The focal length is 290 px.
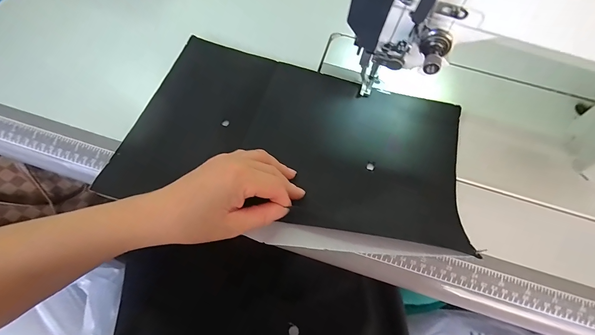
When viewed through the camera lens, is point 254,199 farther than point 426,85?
No

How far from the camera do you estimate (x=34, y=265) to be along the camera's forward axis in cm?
21.0

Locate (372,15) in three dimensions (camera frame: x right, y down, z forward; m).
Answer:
(0.064, -0.131, 0.246)

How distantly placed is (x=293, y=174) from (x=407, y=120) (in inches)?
6.29

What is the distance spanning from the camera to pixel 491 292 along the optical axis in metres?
0.279

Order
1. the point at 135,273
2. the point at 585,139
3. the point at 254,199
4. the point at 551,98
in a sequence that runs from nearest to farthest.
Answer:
the point at 254,199 → the point at 585,139 → the point at 551,98 → the point at 135,273

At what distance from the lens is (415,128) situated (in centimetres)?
34.2

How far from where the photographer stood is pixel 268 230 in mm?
272

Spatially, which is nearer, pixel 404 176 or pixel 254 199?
pixel 254 199

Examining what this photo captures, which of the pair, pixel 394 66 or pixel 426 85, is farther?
pixel 426 85

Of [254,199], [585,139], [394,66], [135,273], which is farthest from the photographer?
[135,273]

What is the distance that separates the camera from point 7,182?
0.450 m

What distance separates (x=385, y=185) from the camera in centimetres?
30.7

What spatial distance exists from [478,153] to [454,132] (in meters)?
0.135

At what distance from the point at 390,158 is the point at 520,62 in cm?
28.8

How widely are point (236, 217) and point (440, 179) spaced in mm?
223

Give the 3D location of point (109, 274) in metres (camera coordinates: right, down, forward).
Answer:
(-0.322, 0.182, 0.489)

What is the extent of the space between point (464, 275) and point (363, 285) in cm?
16.8

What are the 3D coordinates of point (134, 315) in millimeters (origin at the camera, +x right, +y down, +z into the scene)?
(-243, 221, 426)

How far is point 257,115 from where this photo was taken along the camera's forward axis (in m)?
0.331

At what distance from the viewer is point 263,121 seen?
0.324 meters

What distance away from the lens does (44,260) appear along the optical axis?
0.691 feet

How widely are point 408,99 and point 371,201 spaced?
0.488ft
